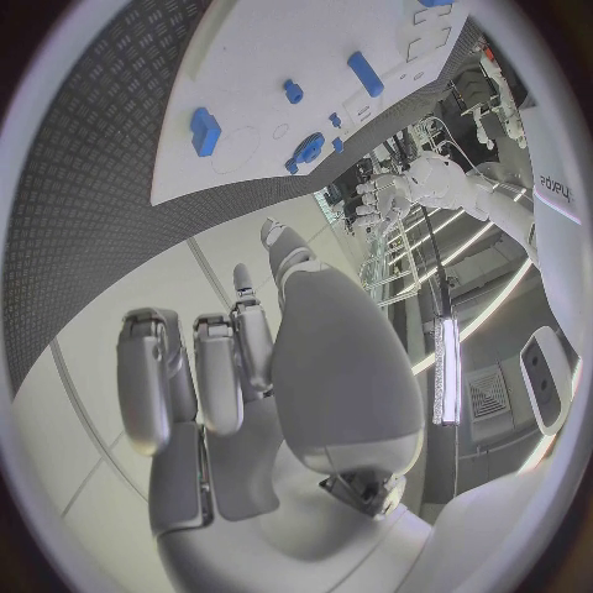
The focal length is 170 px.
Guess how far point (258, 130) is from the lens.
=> 14.9 cm
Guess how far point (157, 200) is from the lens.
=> 13.2 cm
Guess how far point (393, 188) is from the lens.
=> 31.3 cm
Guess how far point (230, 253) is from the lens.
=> 106.1 cm
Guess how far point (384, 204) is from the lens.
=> 33.5 cm
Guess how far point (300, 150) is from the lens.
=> 23.9 cm
